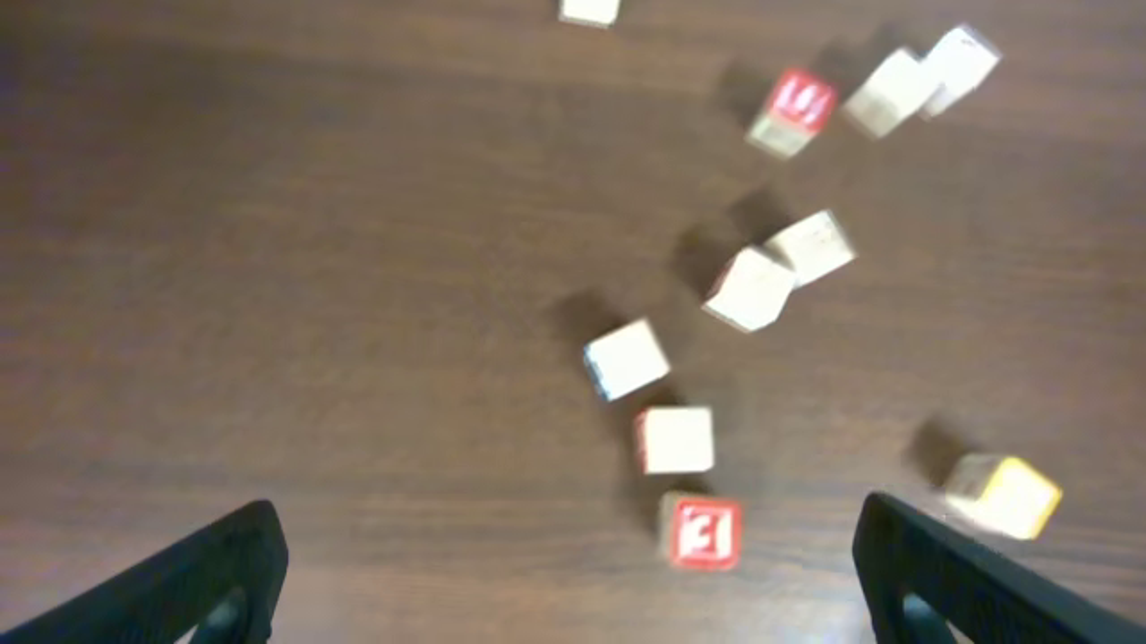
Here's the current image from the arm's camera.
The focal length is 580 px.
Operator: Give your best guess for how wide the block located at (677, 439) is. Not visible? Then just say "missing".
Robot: About 4 centimeters.
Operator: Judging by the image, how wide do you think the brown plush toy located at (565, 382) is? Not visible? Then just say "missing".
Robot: missing
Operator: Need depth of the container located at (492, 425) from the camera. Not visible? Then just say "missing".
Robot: missing
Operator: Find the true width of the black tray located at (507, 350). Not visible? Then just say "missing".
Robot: missing
